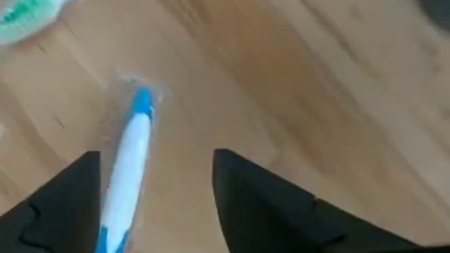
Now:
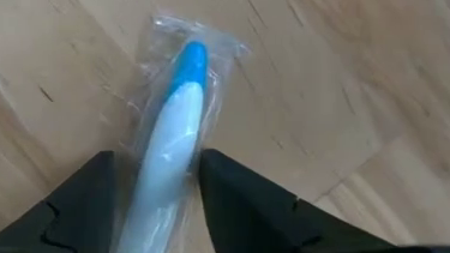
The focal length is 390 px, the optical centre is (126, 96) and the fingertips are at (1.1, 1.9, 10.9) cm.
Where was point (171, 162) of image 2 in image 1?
[131, 162]
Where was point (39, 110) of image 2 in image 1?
[53, 132]
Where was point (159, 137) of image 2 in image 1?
[123, 147]
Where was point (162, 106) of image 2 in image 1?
[124, 128]
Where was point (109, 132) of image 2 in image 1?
[94, 145]
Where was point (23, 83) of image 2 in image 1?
[44, 115]
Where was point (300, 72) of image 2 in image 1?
[216, 104]
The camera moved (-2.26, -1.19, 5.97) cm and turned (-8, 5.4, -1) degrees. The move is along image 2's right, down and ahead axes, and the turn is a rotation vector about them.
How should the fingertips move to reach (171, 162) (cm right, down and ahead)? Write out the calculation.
In image 1: (131, 162)
Lens distortion: small
Corrected for the turn = (131, 162) rotated by (8, -5.4, 1) degrees = (94, 107)
Parallax in x = 94 - 171 = -77 px
Pixels from centre = 94 - 126 = -32 px
Depth = (focal length * move right - pixels from centre * move ahead) / parallax = (390 * (-2.26) - (-32) * 5.97) / (-77) = (-881.4 - (-191.04)) / (-77) = -690.36 / (-77) = 9.0 cm
Right of the camera = (x - centre x) * depth / focal length = (171 - 126) * 9.0 / 390 = 1.0 cm
Down from the camera = (y - centre y) * depth / focal length = (162 - 96) * 9.0 / 390 = 1.5 cm
Offset = (right, down, depth) - fingertips = (1.0, 1.5, 9.0) - (1.1, 1.9, 10.9) = (-0.1, -0.4, -1.9) cm
If I closed now, would that point be between the fingertips? yes
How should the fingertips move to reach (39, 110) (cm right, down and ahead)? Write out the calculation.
In image 1: (53, 132)
Lens distortion: small
Corrected for the turn = (53, 132) rotated by (8, -5.4, 1) degrees = (14, 76)
Parallax in y = 76 - 110 = -34 px
Pixels from centre = 76 - 96 = -20 px
Depth = (focal length * move down - pixels from centre * move ahead) / parallax = (390 * (-1.19) - (-20) * 5.97) / (-34) = (-464.1 - (-119.4)) / (-34) = -344.7 / (-34) = 10.1 cm
Right of the camera = (x - centre x) * depth / focal length = (39 - 126) * 10.1 / 390 = -2.3 cm
Down from the camera = (y - centre y) * depth / focal length = (110 - 96) * 10.1 / 390 = 0.4 cm
Offset = (right, down, depth) - fingertips = (-2.3, 0.4, 10.1) - (1.1, 1.9, 10.9) = (-3.4, -1.5, -0.8) cm
If I closed now, would that point be between the fingertips? maybe
